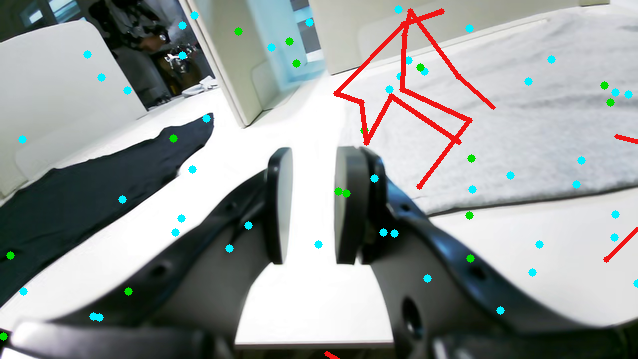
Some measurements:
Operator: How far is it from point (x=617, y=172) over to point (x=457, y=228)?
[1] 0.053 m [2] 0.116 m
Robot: 2
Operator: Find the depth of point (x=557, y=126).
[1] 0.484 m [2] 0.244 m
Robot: 2
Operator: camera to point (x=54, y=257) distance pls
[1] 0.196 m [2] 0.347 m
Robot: 2
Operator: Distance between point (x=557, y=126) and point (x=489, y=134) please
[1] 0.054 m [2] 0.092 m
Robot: 1
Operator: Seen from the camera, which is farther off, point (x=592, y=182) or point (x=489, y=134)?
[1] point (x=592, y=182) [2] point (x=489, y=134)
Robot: 2
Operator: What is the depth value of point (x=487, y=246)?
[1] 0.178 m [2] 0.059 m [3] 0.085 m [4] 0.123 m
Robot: 1
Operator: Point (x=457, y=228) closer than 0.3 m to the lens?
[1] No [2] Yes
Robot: 2
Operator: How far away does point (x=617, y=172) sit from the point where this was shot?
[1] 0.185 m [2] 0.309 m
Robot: 1
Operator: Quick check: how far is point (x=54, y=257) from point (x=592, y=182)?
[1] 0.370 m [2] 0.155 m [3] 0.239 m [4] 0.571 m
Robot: 4
